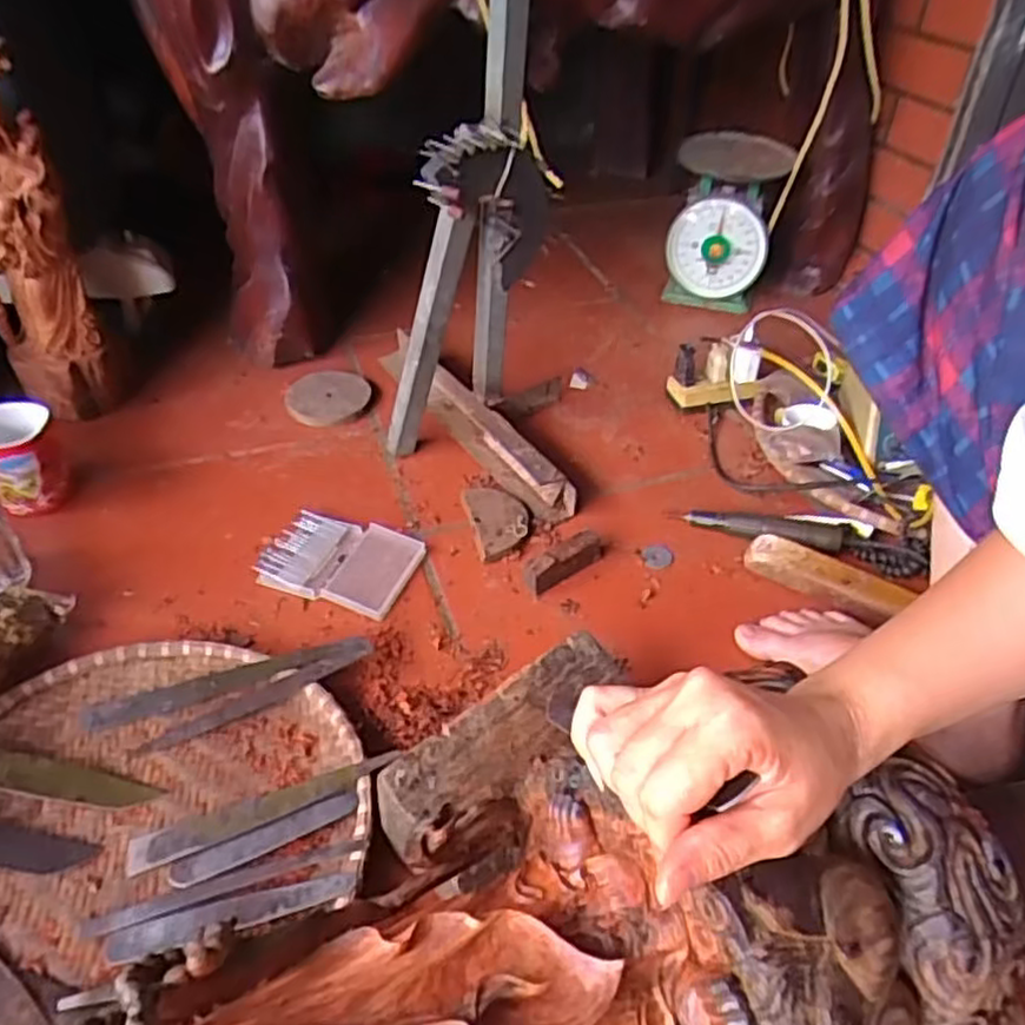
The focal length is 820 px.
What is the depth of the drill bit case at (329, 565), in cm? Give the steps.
Edge pixels: (270, 540), (408, 582)
Physical span ~ 13.6 cm
Span in the image = sqrt((408 - 270)**2 + (582 - 540)**2) = 144 px
Distance from the camera = focal length * physical span / span in the image = 820 * 13.6 / 144 = 77.4 cm
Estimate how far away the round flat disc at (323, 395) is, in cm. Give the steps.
Edge pixels: (284, 398), (372, 398)
Physical span ~ 10.5 cm
Span in the image = 372 - 284 = 88 px
Distance from the camera = focal length * physical span / span in the image = 820 * 10.5 / 88 = 97.8 cm
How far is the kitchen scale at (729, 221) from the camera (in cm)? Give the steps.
Edge pixels: (741, 131), (709, 309)
Physical span ~ 24.9 cm
Span in the image = sqrt((741 - 709)**2 + (309 - 131)**2) = 181 px
Distance from the camera = focal length * physical span / span in the image = 820 * 24.9 / 181 = 112.8 cm
